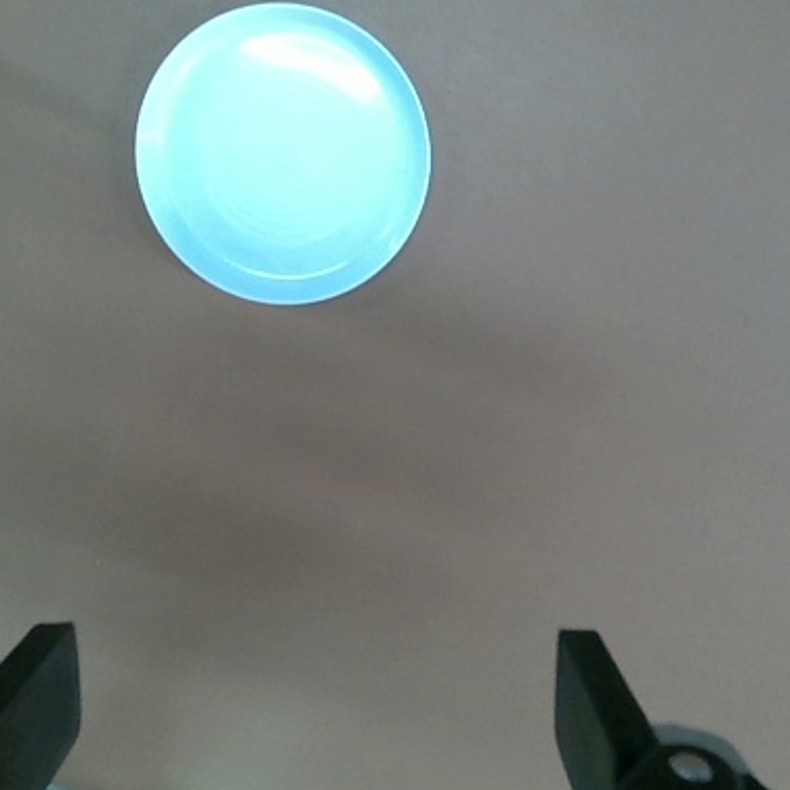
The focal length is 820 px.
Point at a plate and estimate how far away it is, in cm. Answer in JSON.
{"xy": [282, 135], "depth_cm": 52.0}
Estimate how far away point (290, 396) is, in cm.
57.1
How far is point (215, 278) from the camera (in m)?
0.535
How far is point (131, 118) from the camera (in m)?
0.518
